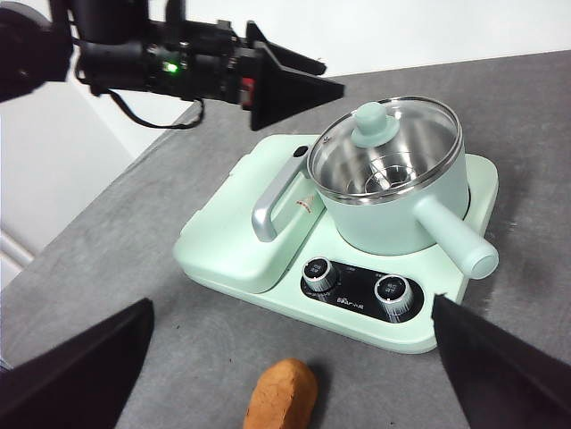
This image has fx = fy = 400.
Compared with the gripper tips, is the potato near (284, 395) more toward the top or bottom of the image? The potato near (284, 395) is closer to the bottom edge than the gripper tips.
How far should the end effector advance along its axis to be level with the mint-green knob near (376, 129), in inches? I'd say 11.1 in.
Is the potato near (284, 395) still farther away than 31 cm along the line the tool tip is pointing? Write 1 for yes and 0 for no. 0
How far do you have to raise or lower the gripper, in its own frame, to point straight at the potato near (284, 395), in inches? It's 8.7 in down in the gripper's frame.
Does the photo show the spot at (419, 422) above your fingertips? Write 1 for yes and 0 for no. 0.
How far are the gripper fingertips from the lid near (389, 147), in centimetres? My estimate: 32.3 cm.
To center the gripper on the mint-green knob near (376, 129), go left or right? I'm going with right.
